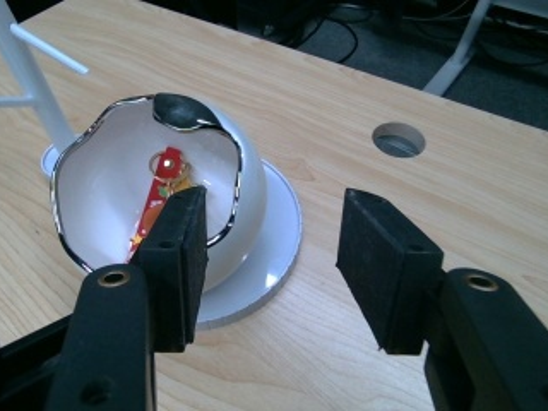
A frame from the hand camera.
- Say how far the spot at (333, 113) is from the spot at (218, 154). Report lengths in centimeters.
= 16.3
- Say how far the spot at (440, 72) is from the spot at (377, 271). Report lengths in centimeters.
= 154.6
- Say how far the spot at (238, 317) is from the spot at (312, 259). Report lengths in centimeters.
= 7.2
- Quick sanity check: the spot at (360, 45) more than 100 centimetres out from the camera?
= Yes
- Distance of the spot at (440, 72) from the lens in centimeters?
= 142.2
